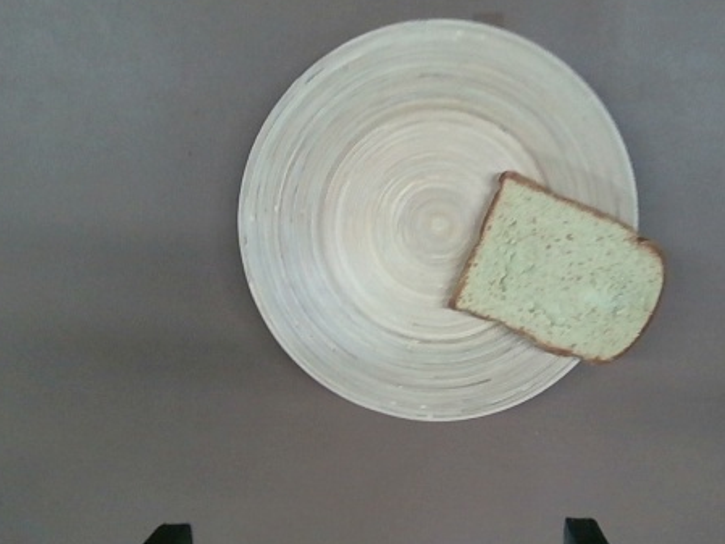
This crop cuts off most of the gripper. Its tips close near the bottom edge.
Are my fingertips within 0.2 metres of the plate at (378, 159)?
no
How far forward until the jaws are level with the bread at (554, 272)?
0.313 metres
left or right to line up w/ the bread at (554, 272)?
right
wrist cam: the bread at (554, 272) above or below the jaws' center line, how far
0.053 metres up
